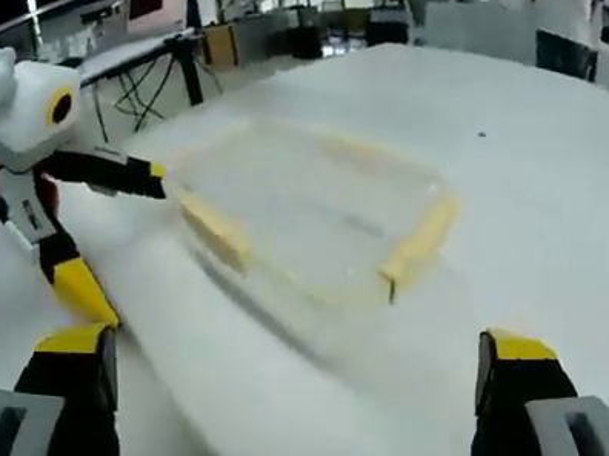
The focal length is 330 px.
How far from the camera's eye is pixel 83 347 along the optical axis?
0.08 m

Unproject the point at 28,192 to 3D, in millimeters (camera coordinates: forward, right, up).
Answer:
(158, -182, 17)

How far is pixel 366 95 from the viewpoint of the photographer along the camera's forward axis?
51.3 centimetres

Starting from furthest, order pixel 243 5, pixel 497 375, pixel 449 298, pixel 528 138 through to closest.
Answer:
pixel 243 5
pixel 528 138
pixel 449 298
pixel 497 375

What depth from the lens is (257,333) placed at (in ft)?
0.63

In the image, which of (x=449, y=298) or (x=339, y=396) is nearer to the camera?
(x=339, y=396)

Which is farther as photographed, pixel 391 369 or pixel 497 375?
pixel 391 369

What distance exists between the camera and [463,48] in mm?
984

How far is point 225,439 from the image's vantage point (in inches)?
5.51

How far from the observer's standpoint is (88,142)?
0.22 m

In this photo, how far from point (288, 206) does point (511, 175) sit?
0.756ft

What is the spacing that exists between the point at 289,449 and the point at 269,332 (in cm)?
7.5

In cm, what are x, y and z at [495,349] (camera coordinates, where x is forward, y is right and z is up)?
(8.5, 6.0, -4.0)

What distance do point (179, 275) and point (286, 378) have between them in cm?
12.0

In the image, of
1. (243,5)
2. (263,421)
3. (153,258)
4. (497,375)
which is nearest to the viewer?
(497,375)

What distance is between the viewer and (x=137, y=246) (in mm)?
268

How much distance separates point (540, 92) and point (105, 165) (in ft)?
2.34

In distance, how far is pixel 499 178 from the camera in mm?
284

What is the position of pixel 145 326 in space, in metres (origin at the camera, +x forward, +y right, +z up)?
(0.200, -0.108, -0.071)

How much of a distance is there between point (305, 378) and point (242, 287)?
82mm

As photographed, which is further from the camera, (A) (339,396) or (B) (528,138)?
(B) (528,138)

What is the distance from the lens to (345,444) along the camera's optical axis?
13.4 cm

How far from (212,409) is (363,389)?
8.1cm
